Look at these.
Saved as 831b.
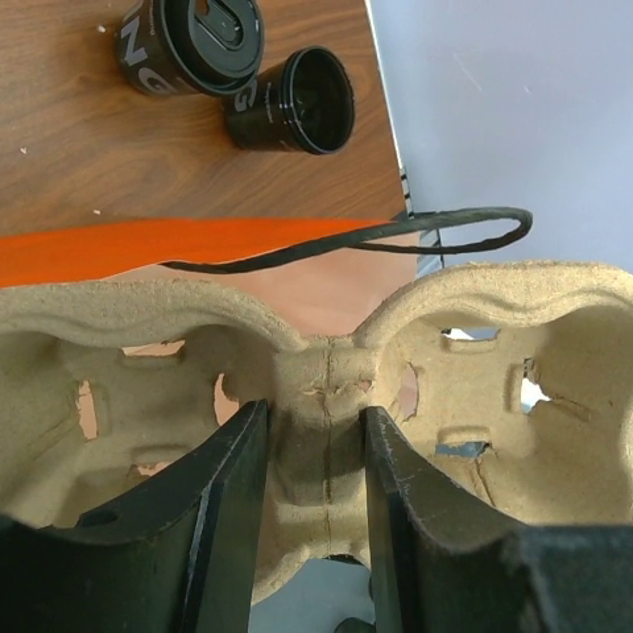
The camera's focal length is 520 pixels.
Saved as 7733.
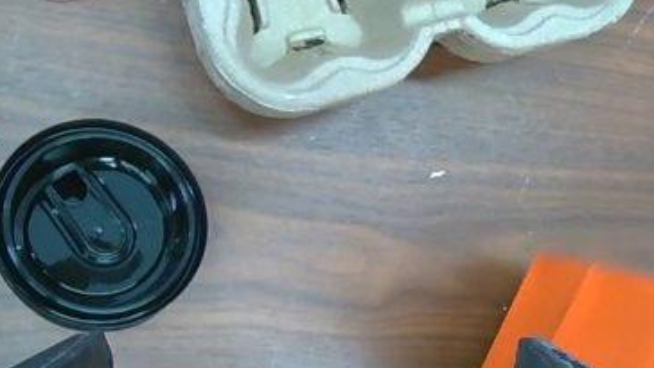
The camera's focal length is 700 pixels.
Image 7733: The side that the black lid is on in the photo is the left.
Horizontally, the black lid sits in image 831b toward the left.
